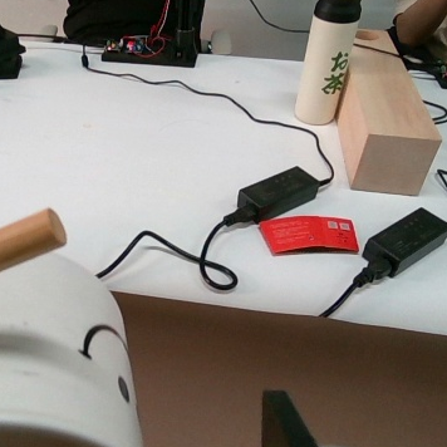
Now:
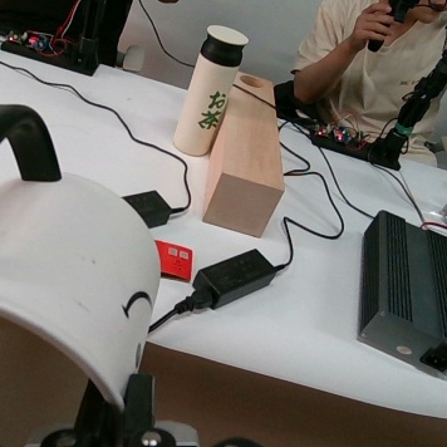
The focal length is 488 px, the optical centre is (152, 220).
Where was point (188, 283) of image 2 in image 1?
[358, 254]
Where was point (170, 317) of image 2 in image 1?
[351, 291]
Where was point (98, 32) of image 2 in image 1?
[193, 21]
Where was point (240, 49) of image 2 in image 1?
[358, 2]
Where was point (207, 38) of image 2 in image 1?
out of view
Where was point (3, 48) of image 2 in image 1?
[104, 59]
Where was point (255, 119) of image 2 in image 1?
[384, 73]
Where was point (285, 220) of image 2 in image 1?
[440, 172]
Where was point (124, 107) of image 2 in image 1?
[236, 90]
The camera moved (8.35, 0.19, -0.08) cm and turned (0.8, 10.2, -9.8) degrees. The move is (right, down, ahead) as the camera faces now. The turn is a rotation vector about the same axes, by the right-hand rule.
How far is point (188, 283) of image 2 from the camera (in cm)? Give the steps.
Same point in image 1: (358, 254)
Lens distortion: small
Corrected for the turn = (358, 254) rotated by (-0.8, -10.2, 9.8) degrees = (254, 284)
Disparity in x = 254 − 188 = 66 px
Pixels from centre = 254 − 152 = 102 px
Depth = (focal length × move right − pixels from centre × move ahead) ÷ disparity = (488 × 8.35 − 102 × (-0.08)) ÷ 66 = (4074.8 − (-8.16)) ÷ 66 = 4082.96 ÷ 66 = 61.9 cm
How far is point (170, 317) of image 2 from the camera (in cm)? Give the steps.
Same point in image 1: (351, 291)
Lens distortion: small
Corrected for the turn = (351, 291) rotated by (-0.8, -10.2, 9.8) degrees = (242, 318)
Disparity in x = 242 − 170 = 72 px
Pixels from centre = 242 − 152 = 90 px
Depth = (focal length × move right − pixels from centre × move ahead) ÷ disparity = (488 × 8.35 − 90 × (-0.08)) ÷ 72 = (4074.8 − (-7.2)) ÷ 72 = 4082 ÷ 72 = 56.7 cm
